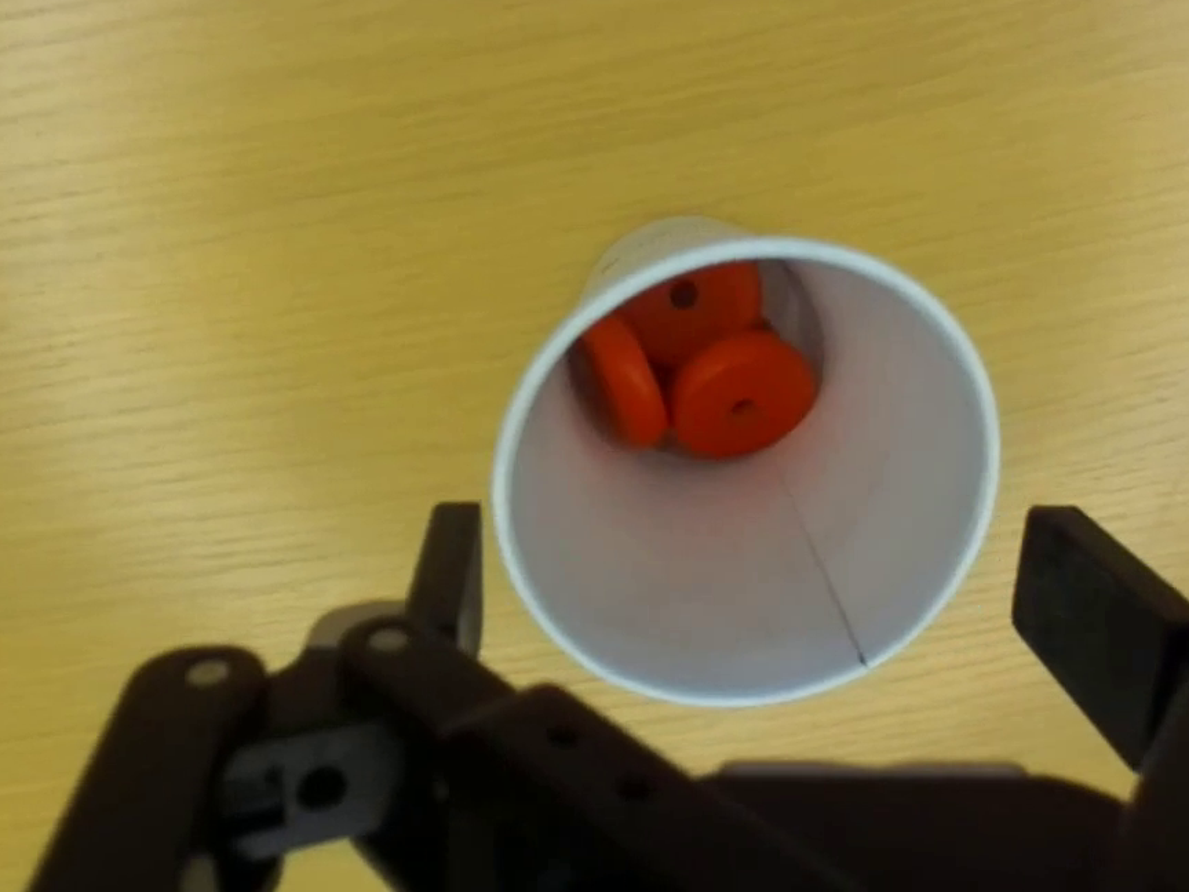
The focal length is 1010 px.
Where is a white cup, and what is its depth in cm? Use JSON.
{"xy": [728, 579], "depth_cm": 22.3}
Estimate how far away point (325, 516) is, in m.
0.304
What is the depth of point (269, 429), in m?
0.294
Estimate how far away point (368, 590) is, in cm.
31.3
